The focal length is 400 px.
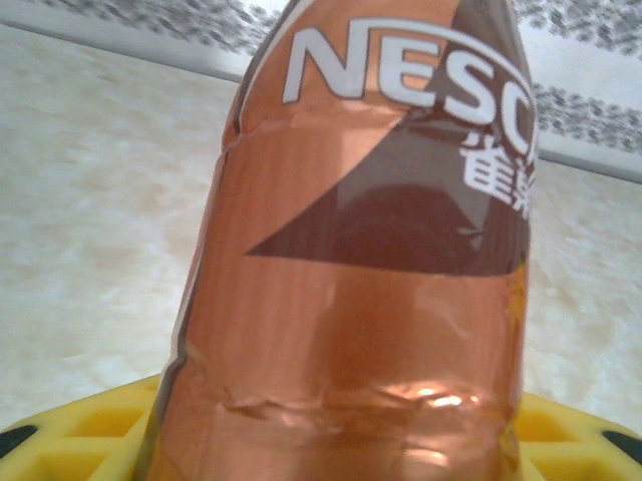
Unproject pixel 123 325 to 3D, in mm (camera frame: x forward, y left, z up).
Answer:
(379, 184, -79)

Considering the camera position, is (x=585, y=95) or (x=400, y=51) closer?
(x=400, y=51)

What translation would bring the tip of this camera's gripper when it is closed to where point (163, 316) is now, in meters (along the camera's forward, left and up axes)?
(0.296, 0.151, -0.037)

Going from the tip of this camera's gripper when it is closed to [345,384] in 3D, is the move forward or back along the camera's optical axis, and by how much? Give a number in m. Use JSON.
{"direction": "back", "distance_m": 0.036}

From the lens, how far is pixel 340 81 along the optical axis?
0.07 metres

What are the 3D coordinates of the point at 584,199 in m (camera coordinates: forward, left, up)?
(0.582, -0.402, 0.065)

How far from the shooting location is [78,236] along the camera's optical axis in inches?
15.80

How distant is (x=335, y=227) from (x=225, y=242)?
2.0cm

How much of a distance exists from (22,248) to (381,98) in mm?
439

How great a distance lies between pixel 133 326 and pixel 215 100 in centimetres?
29.4

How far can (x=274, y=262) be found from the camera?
0.06 metres

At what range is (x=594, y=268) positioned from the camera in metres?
0.54

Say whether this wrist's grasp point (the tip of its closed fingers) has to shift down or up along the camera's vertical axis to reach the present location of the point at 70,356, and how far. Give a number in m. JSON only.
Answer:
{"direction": "down", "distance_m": 0.069}

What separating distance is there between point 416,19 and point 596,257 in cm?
60.8

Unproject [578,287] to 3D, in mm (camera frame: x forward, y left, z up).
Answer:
(517, -349, -57)

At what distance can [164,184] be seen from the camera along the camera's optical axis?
0.44 m

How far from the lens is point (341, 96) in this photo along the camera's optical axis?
67mm

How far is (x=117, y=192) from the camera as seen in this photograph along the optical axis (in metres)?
0.43

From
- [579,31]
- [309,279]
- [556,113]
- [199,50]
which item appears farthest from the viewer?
[556,113]

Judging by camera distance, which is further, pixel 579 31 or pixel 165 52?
pixel 165 52

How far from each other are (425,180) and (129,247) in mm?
404

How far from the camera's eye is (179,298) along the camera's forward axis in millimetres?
400

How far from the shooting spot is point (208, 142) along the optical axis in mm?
478

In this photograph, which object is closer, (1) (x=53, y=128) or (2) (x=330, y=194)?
(2) (x=330, y=194)

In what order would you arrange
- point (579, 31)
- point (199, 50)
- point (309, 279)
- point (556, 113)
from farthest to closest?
point (556, 113) → point (199, 50) → point (579, 31) → point (309, 279)

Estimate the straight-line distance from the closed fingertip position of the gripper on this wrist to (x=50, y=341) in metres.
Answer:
0.36
